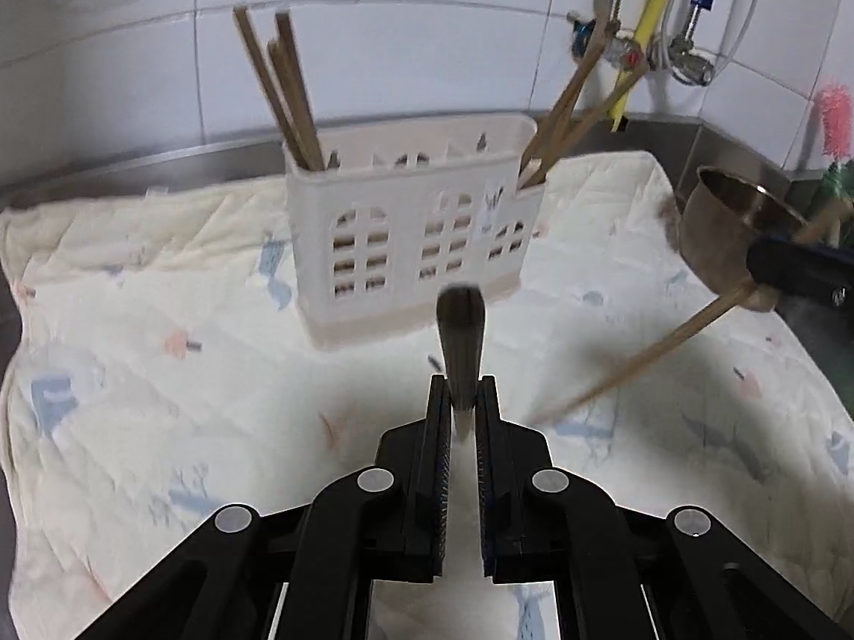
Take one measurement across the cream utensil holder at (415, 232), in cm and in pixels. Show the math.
True size ≈ 15.9 cm
Edge pixels: (405, 118), (430, 323)
Apparent size = sqrt((430 - 405)^2 + (323 - 118)^2) = 207 px
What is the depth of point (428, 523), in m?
0.073
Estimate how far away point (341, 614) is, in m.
0.049
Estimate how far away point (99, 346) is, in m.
0.273
